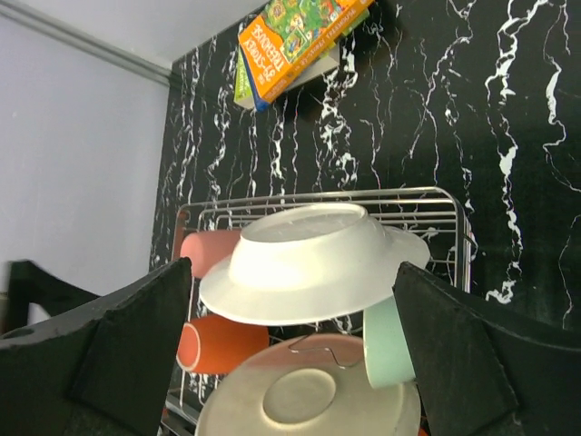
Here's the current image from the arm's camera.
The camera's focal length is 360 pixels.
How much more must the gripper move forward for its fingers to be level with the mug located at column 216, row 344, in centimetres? 8.4 centimetres from the fingertips.
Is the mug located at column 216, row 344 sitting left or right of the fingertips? Easy: left.
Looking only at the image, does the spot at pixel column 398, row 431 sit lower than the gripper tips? Yes.
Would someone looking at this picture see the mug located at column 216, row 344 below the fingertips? Yes.
